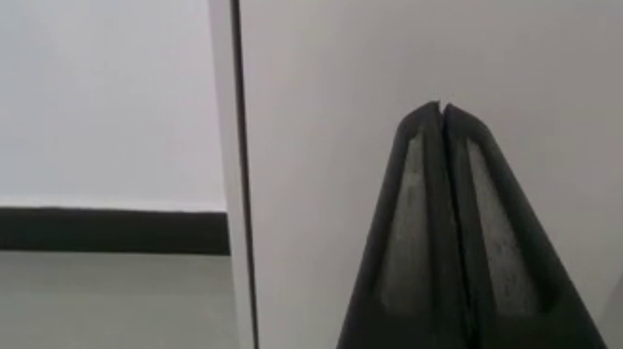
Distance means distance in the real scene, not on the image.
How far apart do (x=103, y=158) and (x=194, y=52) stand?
0.459 ft

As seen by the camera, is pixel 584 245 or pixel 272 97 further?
pixel 584 245

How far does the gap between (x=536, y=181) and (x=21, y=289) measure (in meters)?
0.505

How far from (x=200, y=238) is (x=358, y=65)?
1.376 feet

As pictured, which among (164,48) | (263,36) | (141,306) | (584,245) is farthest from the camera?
(141,306)

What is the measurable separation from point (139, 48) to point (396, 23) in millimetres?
320

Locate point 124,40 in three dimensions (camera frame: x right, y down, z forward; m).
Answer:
(-0.138, -0.101, 0.479)

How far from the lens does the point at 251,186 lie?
10.18 inches

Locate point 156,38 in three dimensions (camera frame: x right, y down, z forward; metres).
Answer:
(-0.114, -0.102, 0.478)

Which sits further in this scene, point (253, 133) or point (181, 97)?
point (181, 97)

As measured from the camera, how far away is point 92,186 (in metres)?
0.579

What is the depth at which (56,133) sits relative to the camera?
0.542m

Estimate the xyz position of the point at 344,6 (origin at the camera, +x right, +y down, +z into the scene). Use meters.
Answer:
(0.011, -0.056, 0.203)

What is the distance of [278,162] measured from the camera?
0.250m

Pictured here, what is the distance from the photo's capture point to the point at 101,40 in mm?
481

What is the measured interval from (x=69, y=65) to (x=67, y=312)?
0.227 meters

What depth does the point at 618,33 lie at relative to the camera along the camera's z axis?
0.210 m

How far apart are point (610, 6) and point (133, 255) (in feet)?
1.707

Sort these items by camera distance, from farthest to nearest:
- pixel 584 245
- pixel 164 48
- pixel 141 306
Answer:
1. pixel 141 306
2. pixel 164 48
3. pixel 584 245

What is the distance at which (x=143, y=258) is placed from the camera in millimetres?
623

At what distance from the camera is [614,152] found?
0.251 meters

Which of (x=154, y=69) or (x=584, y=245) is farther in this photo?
(x=154, y=69)

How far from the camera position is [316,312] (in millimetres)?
323
